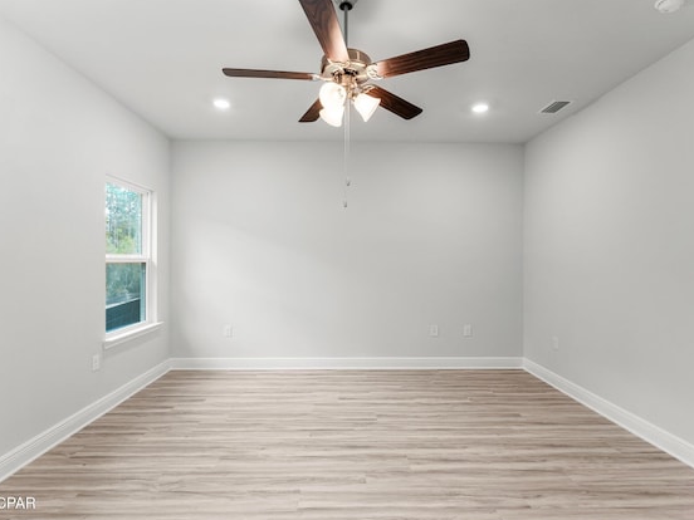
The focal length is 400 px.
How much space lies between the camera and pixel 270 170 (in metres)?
4.45

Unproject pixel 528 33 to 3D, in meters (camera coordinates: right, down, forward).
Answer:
(1.07, -1.34, 2.34)

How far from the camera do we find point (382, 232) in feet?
14.8

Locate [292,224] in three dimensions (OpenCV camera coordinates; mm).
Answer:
(-613, -403, 4464)

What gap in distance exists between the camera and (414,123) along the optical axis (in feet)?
12.6

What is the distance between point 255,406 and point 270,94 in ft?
8.37

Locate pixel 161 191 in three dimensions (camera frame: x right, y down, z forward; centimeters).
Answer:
(-196, -73, 421)

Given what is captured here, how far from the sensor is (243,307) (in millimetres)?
4434

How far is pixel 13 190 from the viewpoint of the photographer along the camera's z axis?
2.26 meters

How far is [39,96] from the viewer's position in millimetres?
2471

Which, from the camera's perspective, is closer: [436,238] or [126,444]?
[126,444]

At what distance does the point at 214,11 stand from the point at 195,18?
13 cm

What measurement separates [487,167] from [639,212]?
6.26ft

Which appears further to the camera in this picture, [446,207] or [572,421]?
[446,207]

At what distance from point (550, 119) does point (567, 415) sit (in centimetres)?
262

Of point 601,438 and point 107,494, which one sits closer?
point 107,494

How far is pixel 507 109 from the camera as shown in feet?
11.5

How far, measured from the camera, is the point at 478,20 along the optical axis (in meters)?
2.21

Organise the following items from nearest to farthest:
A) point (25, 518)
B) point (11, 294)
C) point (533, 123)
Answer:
point (25, 518), point (11, 294), point (533, 123)

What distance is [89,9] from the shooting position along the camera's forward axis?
212 cm

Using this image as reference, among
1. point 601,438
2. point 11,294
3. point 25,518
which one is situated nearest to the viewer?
point 25,518

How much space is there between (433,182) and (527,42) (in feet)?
7.02

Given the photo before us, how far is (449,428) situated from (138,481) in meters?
2.02
